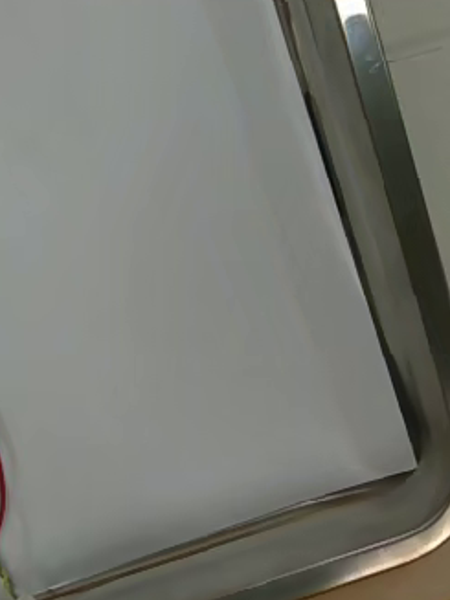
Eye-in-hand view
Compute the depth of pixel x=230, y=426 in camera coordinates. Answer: 27.2 cm
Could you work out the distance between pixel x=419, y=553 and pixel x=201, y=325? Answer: 11.3 cm
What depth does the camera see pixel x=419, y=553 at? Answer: 24.7 cm
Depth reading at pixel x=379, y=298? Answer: 26.3 cm
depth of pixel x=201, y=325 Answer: 26.8 cm
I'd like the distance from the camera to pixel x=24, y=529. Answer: 27.2 cm
